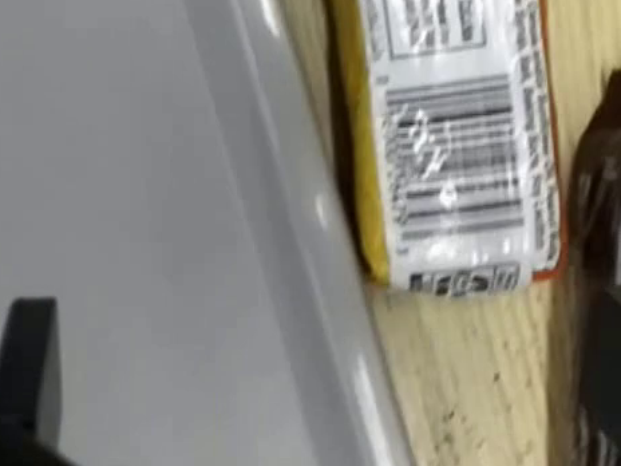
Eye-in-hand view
Prompt: What distance separates the spot at pixel x=276, y=457 from the camera?
Response: Approximately 23.4 cm.

Prompt: Distance from the spot at pixel x=370, y=307 to the spot at pixel x=614, y=51?
Response: Approximately 8.0 cm.

Prompt: Does the spot at pixel x=614, y=51 lie beyond 13 cm of the camera? Reply YES or NO.
Response: YES.

Prompt: Work out how far the spot at pixel x=585, y=106 is from the camera's viewpoint.
Response: Approximately 23.6 cm.

Prompt: Report the depth value at the spot at pixel x=370, y=307.
Response: Approximately 22.0 cm.

Prompt: How far off is the spot at pixel x=490, y=188 from whoever took this picture?
Response: Approximately 20.9 cm.

Prompt: What's the range from the camera to the spot at pixel x=449, y=401?
Response: Approximately 24.0 cm.

